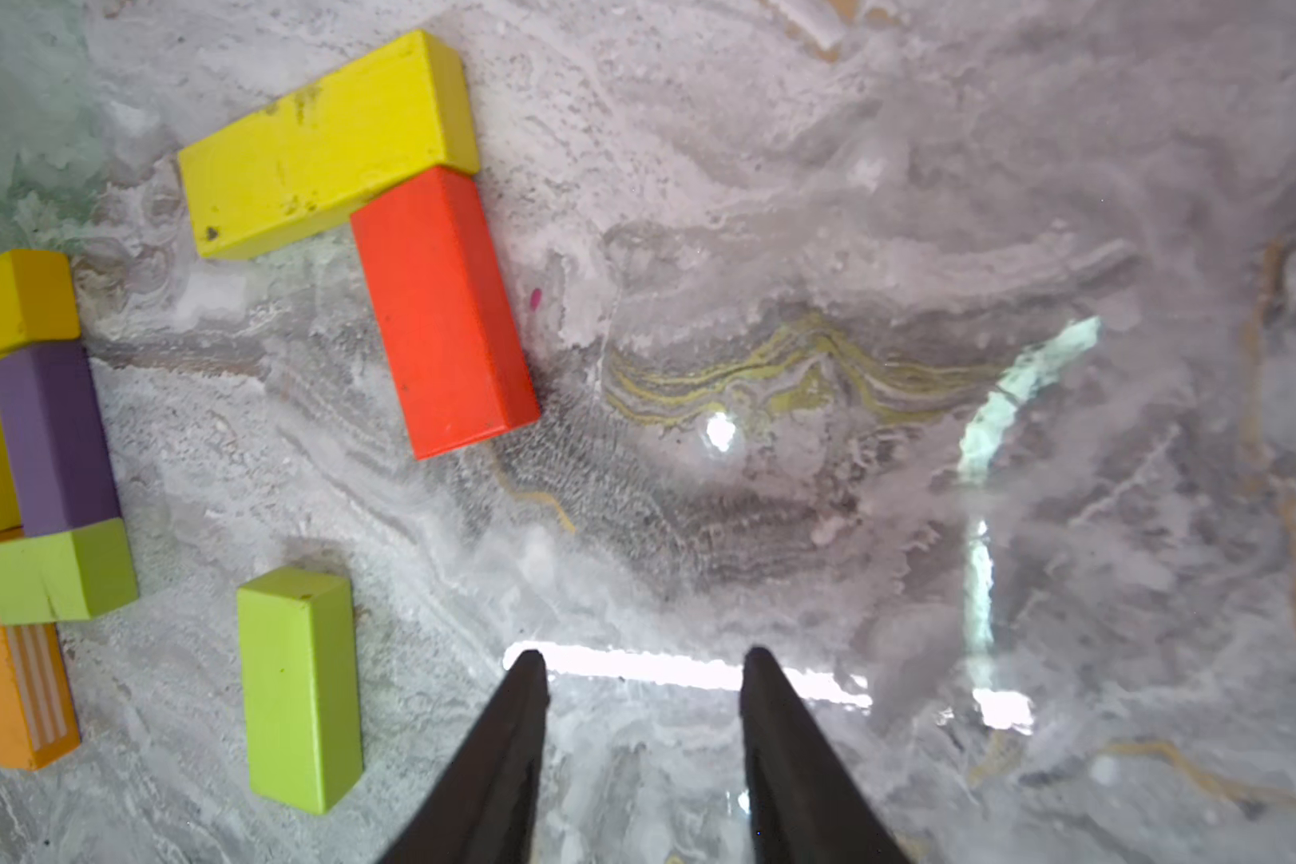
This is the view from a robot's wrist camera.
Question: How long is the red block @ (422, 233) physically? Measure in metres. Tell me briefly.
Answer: Around 0.059 metres, longest side.

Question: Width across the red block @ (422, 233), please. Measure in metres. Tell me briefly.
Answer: About 0.032 metres, judging by the image.

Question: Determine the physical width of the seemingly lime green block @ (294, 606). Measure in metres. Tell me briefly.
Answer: roughly 0.033 metres

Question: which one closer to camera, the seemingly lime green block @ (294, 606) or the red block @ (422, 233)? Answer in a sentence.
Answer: The red block is closer to the camera.

